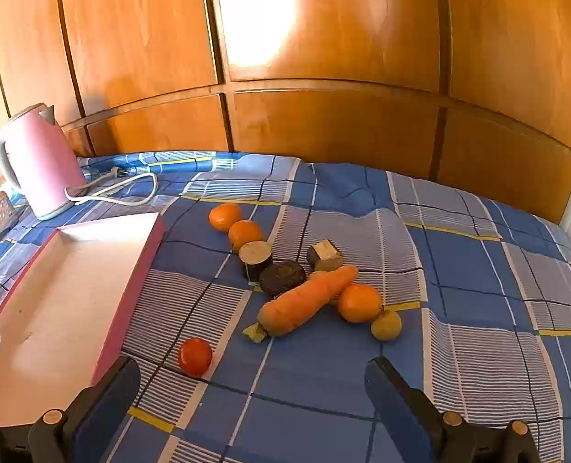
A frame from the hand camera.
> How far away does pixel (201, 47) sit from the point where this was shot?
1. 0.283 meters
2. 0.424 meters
2. 0.424 meters
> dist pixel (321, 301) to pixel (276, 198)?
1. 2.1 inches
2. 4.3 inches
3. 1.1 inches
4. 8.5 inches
4. 8.5 inches
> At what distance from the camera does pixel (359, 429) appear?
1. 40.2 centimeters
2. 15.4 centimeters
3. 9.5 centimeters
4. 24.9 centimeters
2. 15.4 centimeters
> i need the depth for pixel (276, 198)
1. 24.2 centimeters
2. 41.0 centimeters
2. 41.0 centimeters
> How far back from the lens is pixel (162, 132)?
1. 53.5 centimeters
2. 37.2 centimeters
1. 53.5 centimeters
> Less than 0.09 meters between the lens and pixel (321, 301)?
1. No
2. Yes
1. No
